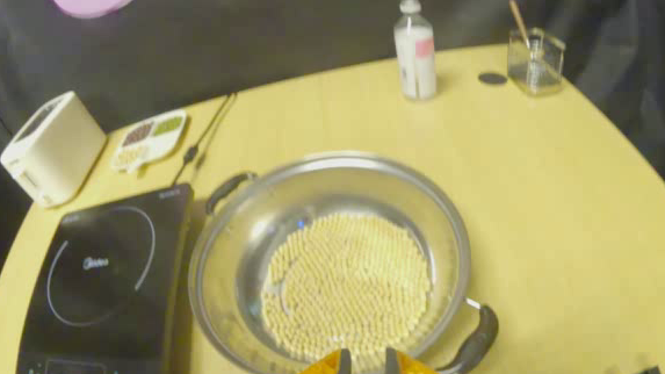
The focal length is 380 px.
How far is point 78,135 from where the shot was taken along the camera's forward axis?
2.189ft

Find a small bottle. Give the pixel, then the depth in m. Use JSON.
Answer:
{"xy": [412, 51], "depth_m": 0.537}

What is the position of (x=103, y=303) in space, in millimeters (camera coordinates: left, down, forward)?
(283, 155, 372)

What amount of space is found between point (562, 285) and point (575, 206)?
0.124 metres

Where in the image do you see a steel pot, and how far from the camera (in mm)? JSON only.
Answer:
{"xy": [331, 264], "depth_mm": 402}

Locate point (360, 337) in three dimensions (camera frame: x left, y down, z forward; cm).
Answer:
(-2.5, 16.4, 33.1)

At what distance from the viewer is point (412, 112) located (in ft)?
1.941

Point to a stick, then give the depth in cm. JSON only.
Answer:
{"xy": [520, 22], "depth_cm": 52.7}

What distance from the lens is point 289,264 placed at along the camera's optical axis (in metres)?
0.415

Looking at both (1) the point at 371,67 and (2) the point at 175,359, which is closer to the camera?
(2) the point at 175,359

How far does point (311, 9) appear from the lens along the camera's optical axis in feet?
2.094

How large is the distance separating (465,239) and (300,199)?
0.696 ft

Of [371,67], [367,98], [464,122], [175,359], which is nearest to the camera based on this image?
[175,359]

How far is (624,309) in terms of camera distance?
0.883 feet

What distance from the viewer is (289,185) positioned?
44.3cm

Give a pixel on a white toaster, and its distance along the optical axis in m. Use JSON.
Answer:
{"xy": [51, 148], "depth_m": 0.576}

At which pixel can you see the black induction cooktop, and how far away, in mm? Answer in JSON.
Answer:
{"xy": [99, 286], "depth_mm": 394}

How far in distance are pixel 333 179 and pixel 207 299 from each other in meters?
0.215

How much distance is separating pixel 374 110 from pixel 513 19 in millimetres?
410

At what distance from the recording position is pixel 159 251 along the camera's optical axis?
416 millimetres

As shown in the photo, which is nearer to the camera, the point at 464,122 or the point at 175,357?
the point at 175,357

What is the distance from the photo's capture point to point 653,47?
1.929ft
